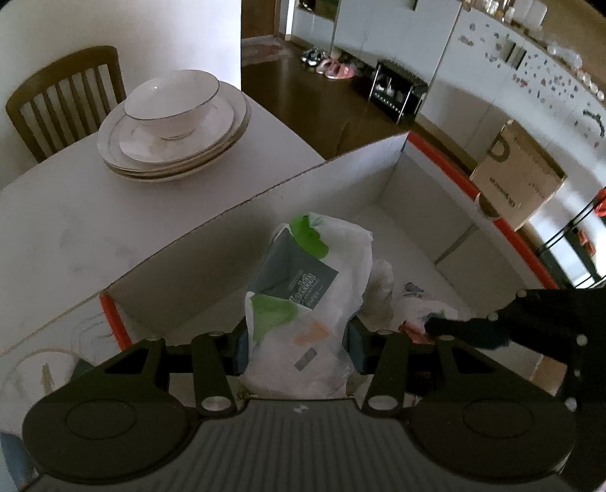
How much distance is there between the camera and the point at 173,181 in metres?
0.284

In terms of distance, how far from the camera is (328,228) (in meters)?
0.126

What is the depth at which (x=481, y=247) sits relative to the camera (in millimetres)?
202

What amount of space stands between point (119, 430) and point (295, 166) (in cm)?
30.9

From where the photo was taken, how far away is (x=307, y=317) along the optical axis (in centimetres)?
11.4

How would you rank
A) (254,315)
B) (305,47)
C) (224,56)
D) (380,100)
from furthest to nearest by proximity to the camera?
(305,47) > (380,100) > (224,56) > (254,315)

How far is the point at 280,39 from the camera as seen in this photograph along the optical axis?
2.177 m

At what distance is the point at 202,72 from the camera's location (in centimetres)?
26.5

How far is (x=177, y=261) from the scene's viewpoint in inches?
5.96

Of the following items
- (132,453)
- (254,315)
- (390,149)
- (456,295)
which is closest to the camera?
(132,453)

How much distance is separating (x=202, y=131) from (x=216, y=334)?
257 millimetres

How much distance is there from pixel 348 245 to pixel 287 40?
2893mm

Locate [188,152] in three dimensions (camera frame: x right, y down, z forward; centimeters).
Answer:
(-11.9, -10.1, 26.2)

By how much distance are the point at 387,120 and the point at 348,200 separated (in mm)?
1658

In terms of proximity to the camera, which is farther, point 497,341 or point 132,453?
point 497,341

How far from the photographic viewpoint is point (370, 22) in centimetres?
142.4

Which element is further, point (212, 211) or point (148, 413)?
point (212, 211)

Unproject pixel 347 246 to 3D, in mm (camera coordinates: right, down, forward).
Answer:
(20, -1, 124)

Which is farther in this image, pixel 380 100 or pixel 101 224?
pixel 380 100

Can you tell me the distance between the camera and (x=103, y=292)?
12.2cm

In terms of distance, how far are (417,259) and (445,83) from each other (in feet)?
5.232

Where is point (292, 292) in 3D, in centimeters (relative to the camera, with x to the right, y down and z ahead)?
(-0.4, 1.8, 11.5)

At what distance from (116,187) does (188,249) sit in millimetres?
209
